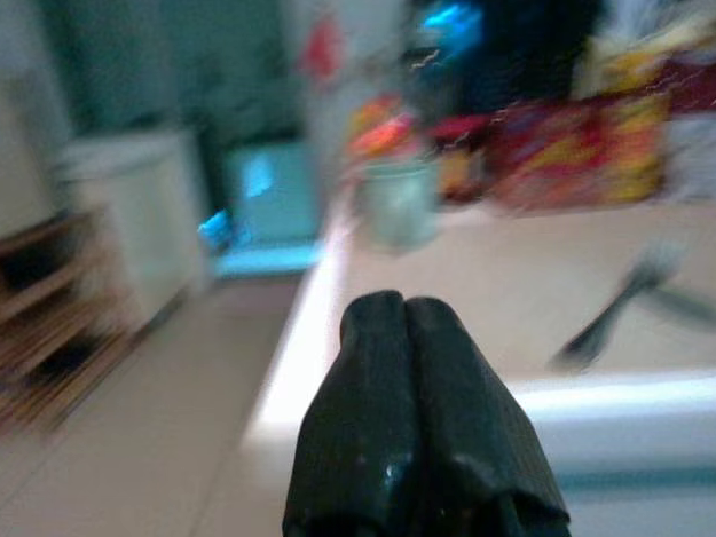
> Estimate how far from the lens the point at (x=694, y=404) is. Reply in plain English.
Around 8.9 inches.
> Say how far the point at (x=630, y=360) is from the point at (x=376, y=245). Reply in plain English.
About 10.8 inches.
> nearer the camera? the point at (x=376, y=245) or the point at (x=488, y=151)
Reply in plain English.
That would be the point at (x=376, y=245).
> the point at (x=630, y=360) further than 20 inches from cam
no
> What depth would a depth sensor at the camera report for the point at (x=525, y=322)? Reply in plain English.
It's about 12.1 inches away.
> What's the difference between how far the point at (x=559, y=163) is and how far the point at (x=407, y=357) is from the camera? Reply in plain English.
Close to 18.4 inches.
